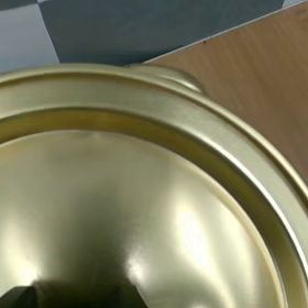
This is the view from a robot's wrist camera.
| the lid at <93, 196> distance from lens | 15 cm |
| range the lid at <93, 196> to the spot at <250, 191> | 5 cm |
| the spot at <237, 198> depth (from camera) | 15 cm |
| the spot at <74, 44> depth (from camera) | 26 cm |
